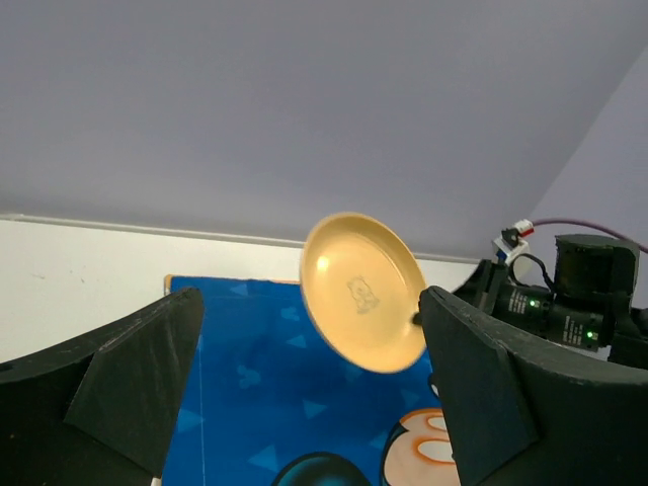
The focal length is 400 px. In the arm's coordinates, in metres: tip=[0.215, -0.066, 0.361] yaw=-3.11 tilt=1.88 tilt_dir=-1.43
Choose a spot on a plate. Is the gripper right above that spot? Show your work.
Plate: pixel (360, 277)
Where the gripper would land: below the image
Gap right in the image ≈ 0.104 m
Gap up in the image ≈ 0.274 m
Image right, in the arm's axes = (cos(yaw), sin(yaw)) = (cos(-3.11), sin(-3.11)) = (-1.000, -0.032)
Image up, in the arm's axes = (-sin(yaw), cos(yaw)) = (0.032, -1.000)
Move = gap right * image right + gap up * image up = 0.104 * (-1.000, -0.032) + 0.274 * (0.032, -1.000) = (-0.095, -0.277) m
New position = tip + move = (0.215, -0.066) + (-0.095, -0.277) = (0.120, -0.343) m
Distance to move = sqrt((-0.095)^2 + (-0.277)^2) = 0.293 m
Lined up (within 0.02 m)? 0.293 >= 0.02, so no
